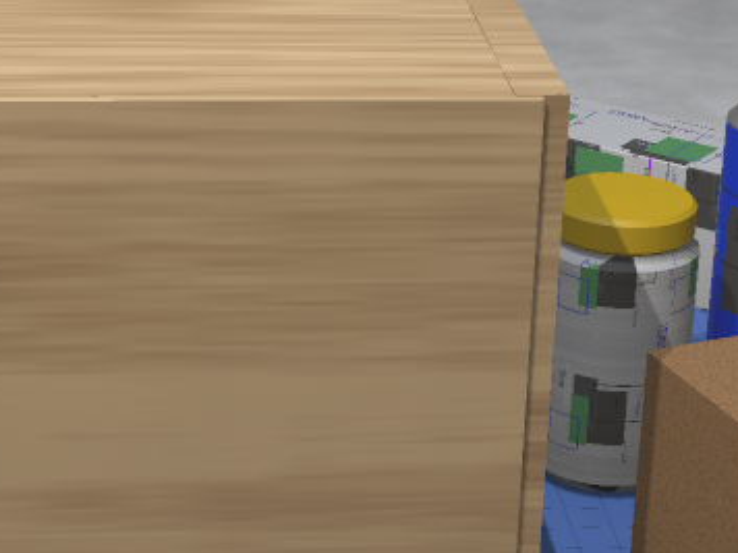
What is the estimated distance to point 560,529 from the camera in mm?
919

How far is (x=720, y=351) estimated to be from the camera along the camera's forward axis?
2.796ft

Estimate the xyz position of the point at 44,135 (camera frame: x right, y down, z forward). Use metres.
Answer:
(-0.097, -0.042, 0.695)

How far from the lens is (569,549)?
90.3cm

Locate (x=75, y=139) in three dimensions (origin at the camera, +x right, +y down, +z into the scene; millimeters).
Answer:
(-88, -41, 696)

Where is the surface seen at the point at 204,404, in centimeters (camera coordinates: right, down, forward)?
(-5.2, 4.1, 73.5)

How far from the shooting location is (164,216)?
27.89 inches

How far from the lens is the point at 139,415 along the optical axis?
28.89 inches

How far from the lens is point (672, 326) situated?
0.922m

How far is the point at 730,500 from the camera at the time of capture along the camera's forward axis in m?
0.810

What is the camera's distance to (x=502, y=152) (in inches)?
28.02

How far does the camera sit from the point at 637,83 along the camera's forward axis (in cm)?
146.2
